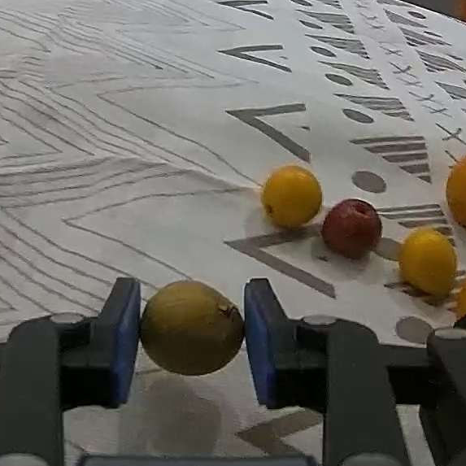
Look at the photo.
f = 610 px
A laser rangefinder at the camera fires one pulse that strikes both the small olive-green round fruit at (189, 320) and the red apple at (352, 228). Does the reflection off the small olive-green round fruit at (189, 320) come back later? no
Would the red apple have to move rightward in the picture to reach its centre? no
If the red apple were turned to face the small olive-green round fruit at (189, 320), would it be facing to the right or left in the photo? left
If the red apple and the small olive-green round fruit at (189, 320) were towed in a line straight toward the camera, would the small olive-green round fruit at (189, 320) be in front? yes
